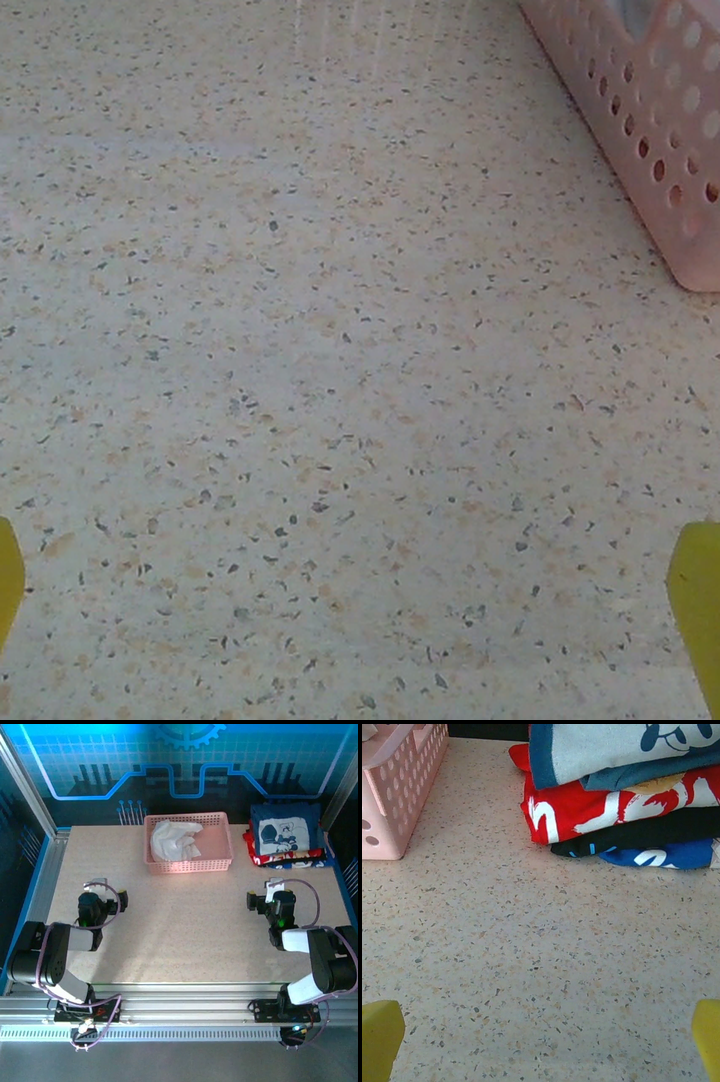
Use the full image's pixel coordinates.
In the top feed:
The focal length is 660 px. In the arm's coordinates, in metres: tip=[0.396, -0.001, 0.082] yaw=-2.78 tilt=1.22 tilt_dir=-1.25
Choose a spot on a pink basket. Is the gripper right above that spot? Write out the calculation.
Pink basket: pixel (714, 164)
Spot straight below the gripper: (312, 683)
Gap right in the picture ~ 0.122 m
Gap up in the picture ~ 0.143 m
Picture right, in the arm's axes = (cos(yaw), sin(yaw)) = (cos(-2.78), sin(-2.78)) = (-0.935, -0.354)
Picture up, in the arm's axes = (-sin(yaw), cos(yaw)) = (0.354, -0.935)
Move = gap right * picture right + gap up * picture up = 0.122 * (-0.935, -0.354) + 0.143 * (0.354, -0.935) = (-0.063, -0.177) m
Goal = tip + move = (0.396, -0.001) + (-0.063, -0.177) = (0.333, -0.178) m
Distance to move = sqrt((-0.063)**2 + (-0.177)**2) = 0.188 m
Lined up (within 0.02 m)? 0.188 >= 0.02, so no
